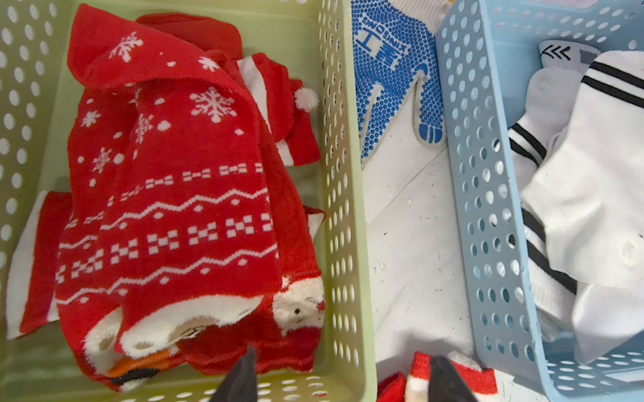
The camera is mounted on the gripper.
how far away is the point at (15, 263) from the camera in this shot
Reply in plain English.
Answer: The depth at the point at (15, 263) is 22.6 cm.
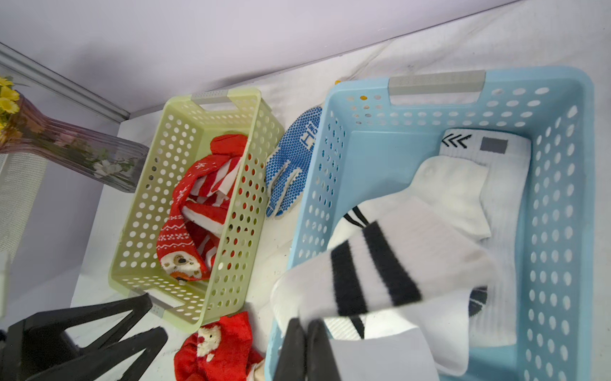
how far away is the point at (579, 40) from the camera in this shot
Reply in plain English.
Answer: The depth at the point at (579, 40) is 25.8 cm.
